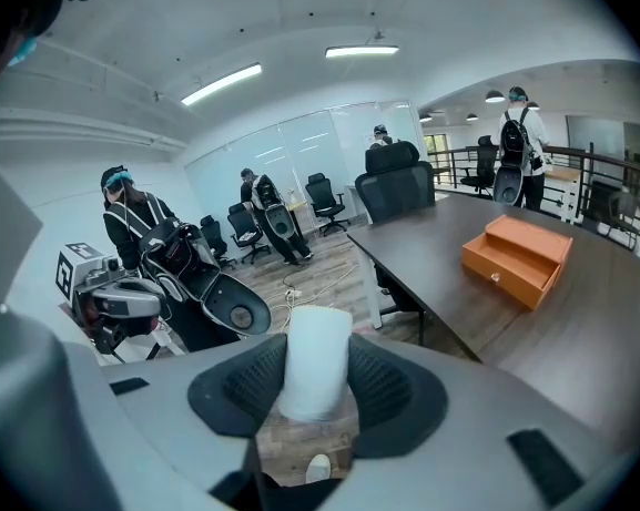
Input: How far apart, point to point, are the surface at [364, 139] and the surface at [429, 261]? Answer in a sentence.
Output: distance from the surface at [364, 139] to the surface at [429, 261] is roughly 3.67 meters
Input: Work out how far the surface at [368, 139] is from the camera's viewpoint. Answer in a sentence.
Output: Seen from the camera, the surface at [368, 139] lies at a depth of 3.11 meters.
Input: Find an upright white roll. Give the pixel, then the depth in metres.
Output: [317, 364], 0.10 meters
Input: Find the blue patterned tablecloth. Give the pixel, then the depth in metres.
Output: I don't see a blue patterned tablecloth.
